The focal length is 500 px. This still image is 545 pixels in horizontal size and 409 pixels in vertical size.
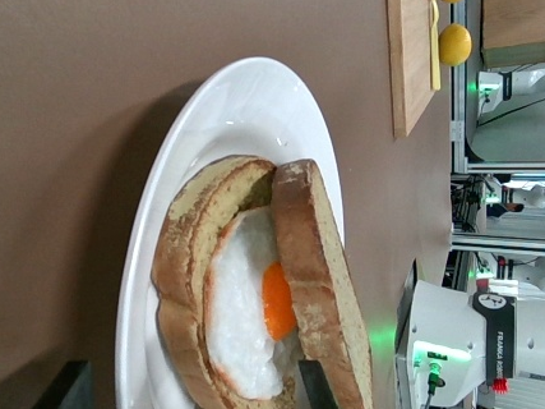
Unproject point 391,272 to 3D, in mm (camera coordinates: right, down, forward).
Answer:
(160, 93, 693)

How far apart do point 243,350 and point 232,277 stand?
0.032 m

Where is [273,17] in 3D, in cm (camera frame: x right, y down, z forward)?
(0.1, -11.9, 31.4)

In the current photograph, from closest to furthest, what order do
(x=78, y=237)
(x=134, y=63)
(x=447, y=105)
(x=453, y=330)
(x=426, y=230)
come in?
(x=78, y=237), (x=134, y=63), (x=453, y=330), (x=426, y=230), (x=447, y=105)

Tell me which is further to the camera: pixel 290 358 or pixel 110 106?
pixel 290 358

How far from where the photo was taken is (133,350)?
15.0 centimetres

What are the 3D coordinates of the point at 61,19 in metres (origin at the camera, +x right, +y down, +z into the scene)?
(-0.071, -0.062, 0.158)

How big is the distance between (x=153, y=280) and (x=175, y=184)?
1.64 inches

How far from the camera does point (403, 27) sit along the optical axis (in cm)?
63.9

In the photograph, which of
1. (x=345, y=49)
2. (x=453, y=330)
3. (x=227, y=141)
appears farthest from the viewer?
(x=453, y=330)

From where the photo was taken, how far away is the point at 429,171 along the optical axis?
1.024m

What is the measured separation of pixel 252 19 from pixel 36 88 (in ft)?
0.548

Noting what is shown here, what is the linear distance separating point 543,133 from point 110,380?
2.474 meters

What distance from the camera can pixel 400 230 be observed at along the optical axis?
74.4cm

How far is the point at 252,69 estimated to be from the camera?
0.710 ft

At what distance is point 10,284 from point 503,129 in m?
2.554

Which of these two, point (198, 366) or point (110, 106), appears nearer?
point (110, 106)

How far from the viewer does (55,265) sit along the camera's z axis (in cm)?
16.0

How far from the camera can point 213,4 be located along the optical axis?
0.247m

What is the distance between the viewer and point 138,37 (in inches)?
7.67

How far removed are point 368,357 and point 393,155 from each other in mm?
419

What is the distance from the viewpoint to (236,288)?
21.4 centimetres
